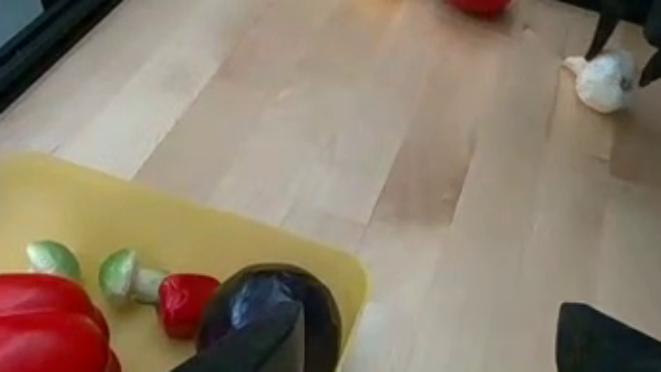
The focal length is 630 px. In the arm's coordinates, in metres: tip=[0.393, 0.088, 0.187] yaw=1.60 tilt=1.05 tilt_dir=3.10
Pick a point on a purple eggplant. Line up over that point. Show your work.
Purple eggplant: at (266, 286)
Going straight down, the gripper lands: below the picture
Error right in the picture ≈ -0.042 m
Error up in the picture ≈ 0.096 m
Picture right, in the arm's axes = (cos(yaw), sin(yaw)) = (cos(1.60), sin(1.60)) = (-0.029, 1.000)
Picture up, in the arm's axes = (-sin(yaw), cos(yaw)) = (-1.000, -0.029)
Move = error right × picture right + error up × picture up = -0.042 × (-0.029, 1.000) + 0.096 × (-1.000, -0.029) = (-0.095, -0.045) m
Goal = tip + move = (0.393, 0.088) + (-0.095, -0.045) = (0.298, 0.043) m
Distance to move = √((-0.095)² + (-0.045)²) = 0.105 m
Already lined up (within 0.02 m)? 0.105 ≥ 0.02, so no
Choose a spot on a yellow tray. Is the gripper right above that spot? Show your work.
Yellow tray: at (47, 205)
Going straight down, the gripper lands: below the picture
Error right in the picture ≈ -0.173 m
Error up in the picture ≈ 0.173 m
Picture right, in the arm's axes = (cos(yaw), sin(yaw)) = (cos(1.60), sin(1.60)) = (-0.029, 1.000)
Picture up, in the arm's axes = (-sin(yaw), cos(yaw)) = (-1.000, -0.029)
Move = error right × picture right + error up × picture up = -0.173 × (-0.029, 1.000) + 0.173 × (-1.000, -0.029) = (-0.168, -0.178) m
Goal = tip + move = (0.393, 0.088) + (-0.168, -0.178) = (0.225, -0.090) m
Distance to move = √((-0.168)² + (-0.178)²) = 0.245 m
Lined up (within 0.02 m)? 0.245 ≥ 0.02, so no
